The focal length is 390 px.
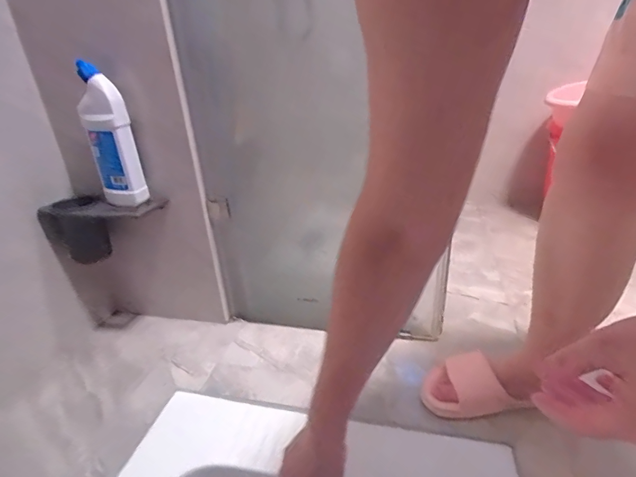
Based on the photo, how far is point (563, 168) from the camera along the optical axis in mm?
421

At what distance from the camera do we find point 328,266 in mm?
1180

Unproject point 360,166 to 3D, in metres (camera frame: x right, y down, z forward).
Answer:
(0.158, -0.269, 1.444)

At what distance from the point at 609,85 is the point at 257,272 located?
76.9cm

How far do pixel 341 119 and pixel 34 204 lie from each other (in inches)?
40.56

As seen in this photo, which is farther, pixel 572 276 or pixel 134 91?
pixel 134 91

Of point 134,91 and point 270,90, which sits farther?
point 270,90

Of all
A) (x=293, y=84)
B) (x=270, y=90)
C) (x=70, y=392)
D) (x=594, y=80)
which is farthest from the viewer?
(x=293, y=84)

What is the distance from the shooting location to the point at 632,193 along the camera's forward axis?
393 millimetres

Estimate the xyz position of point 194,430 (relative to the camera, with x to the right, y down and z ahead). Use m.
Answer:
(-0.207, 0.323, 0.647)

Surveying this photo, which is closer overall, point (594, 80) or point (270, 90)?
point (594, 80)

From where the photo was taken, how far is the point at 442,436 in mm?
612

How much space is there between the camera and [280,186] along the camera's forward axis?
3.673 ft

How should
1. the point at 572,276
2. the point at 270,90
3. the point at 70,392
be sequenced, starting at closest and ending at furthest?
1. the point at 572,276
2. the point at 70,392
3. the point at 270,90

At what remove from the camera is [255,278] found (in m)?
0.96

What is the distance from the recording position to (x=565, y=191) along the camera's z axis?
42.7cm

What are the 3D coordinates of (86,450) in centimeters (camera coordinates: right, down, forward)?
(-37.7, 34.5, 62.7)

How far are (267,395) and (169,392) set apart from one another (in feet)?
0.66

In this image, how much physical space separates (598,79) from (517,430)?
513 mm

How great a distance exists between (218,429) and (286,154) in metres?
0.77

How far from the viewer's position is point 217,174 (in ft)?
2.69

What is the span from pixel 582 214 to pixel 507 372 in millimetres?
292

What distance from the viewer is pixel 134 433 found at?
67.0 centimetres
